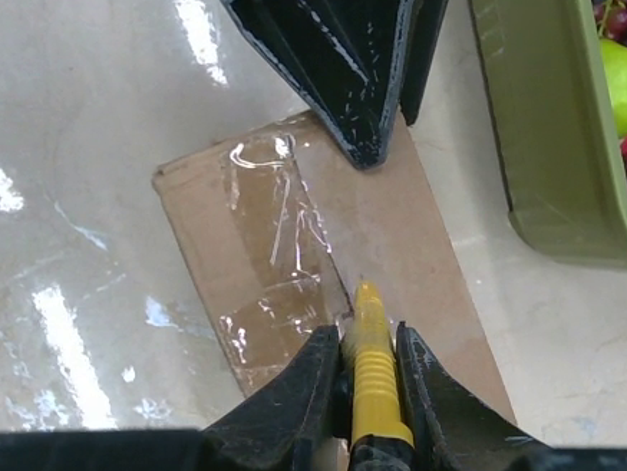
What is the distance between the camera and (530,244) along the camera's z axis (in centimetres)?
46.9

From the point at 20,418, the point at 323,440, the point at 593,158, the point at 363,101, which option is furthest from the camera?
the point at 20,418

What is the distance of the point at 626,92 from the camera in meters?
0.351

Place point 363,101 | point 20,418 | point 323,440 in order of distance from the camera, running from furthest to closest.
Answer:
point 20,418, point 363,101, point 323,440

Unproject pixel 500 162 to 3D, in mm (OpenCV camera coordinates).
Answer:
(162, -63, 481)

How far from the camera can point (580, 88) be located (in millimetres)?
331

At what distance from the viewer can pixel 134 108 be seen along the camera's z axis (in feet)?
1.404

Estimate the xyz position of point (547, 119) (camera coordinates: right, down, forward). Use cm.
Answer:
(16.1, -8.0, 37.8)

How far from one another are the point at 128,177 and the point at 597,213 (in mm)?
324

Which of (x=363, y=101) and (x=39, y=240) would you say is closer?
(x=363, y=101)

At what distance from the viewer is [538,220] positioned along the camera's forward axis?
0.421 m

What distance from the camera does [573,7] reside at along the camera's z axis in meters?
0.318

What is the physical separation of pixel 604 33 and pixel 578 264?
0.195 meters

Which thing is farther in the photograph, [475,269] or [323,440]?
[475,269]

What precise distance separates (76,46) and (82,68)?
0.015 metres

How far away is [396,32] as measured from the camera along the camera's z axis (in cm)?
18.7

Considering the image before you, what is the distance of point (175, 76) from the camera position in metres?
0.434

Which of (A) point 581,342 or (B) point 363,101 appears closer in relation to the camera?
(B) point 363,101

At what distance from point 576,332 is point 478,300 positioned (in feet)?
0.340

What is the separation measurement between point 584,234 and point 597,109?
0.093 m

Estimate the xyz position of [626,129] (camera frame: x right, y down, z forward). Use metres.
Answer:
(0.212, -0.072, 0.367)

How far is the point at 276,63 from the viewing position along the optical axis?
0.203 m

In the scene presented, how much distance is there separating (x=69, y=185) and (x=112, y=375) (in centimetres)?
13.8
